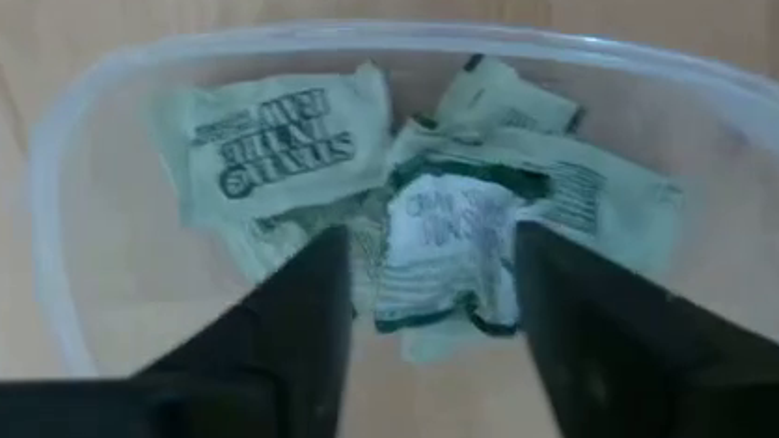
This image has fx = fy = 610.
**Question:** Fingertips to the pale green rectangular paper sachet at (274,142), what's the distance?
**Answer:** 4.1 cm

